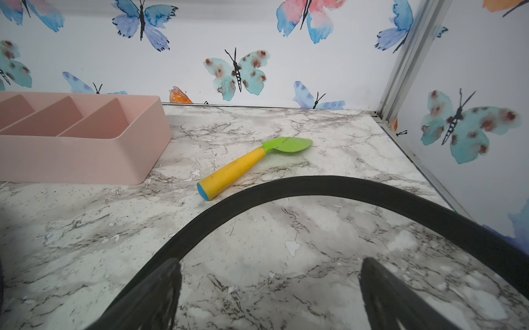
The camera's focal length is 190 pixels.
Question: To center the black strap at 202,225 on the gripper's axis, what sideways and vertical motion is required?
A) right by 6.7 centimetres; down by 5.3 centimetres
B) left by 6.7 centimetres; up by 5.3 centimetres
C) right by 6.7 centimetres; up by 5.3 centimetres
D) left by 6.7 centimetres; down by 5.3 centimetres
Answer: D) left by 6.7 centimetres; down by 5.3 centimetres

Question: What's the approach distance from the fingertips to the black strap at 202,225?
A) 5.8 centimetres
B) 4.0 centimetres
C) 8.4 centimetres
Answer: C) 8.4 centimetres

